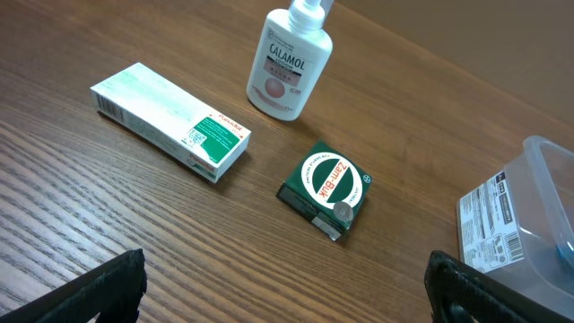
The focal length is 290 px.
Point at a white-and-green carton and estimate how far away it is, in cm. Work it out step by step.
Location: (136, 97)
Edges: (153, 142), (185, 91)
Apparent span = √((185 − 153)² + (142 − 91)²) = 60 px
Physical span ≈ 5.1 cm
Depth = focal length × physical span / apparent span = 290 × 5.1 / 60 = 24.6 cm
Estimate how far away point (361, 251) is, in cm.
24.6
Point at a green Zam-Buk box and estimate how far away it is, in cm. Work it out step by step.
Location: (324, 189)
Edges: (298, 167), (357, 212)
Apparent span = √((357 − 298)² + (212 − 167)²) = 74 px
Physical span ≈ 6.1 cm
Depth = focal length × physical span / apparent span = 290 × 6.1 / 74 = 23.9 cm
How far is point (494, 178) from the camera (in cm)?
26.1
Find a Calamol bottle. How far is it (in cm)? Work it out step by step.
Location: (296, 44)
Edges: (259, 46), (324, 65)
Apparent span = √((324 − 259)² + (65 − 46)²) = 68 px
Physical span ≈ 6.1 cm
Depth = focal length × physical span / apparent span = 290 × 6.1 / 68 = 26.0 cm
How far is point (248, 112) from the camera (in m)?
0.300
